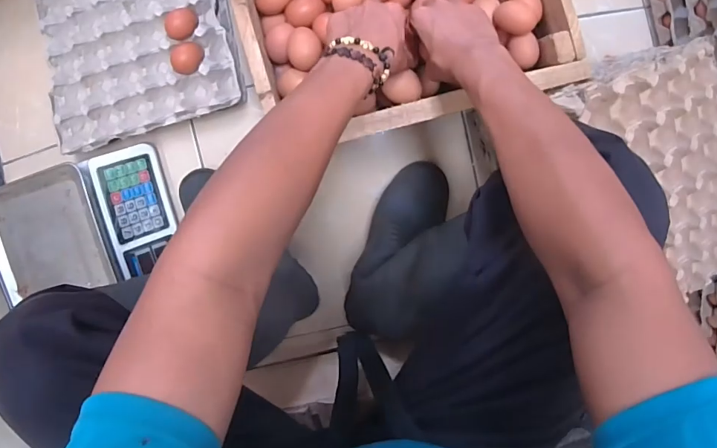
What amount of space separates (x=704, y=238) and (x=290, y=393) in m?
0.58

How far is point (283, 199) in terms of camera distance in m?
0.29

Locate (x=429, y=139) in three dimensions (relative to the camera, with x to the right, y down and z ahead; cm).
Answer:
(10.6, -12.4, 66.7)

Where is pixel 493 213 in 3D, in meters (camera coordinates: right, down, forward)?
(0.112, -0.007, 0.368)

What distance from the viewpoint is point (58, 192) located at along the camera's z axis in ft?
1.79

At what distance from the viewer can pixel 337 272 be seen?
728 millimetres

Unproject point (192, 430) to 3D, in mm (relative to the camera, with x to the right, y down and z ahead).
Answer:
(-76, 99, 188)

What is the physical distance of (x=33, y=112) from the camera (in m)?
0.62

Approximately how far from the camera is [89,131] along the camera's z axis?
0.58 m

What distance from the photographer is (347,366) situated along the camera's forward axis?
1.741 feet

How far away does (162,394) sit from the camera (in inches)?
7.49

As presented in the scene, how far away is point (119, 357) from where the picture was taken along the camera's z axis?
0.20 meters

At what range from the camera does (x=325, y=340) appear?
2.280 feet

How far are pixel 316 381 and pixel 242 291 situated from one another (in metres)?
0.39
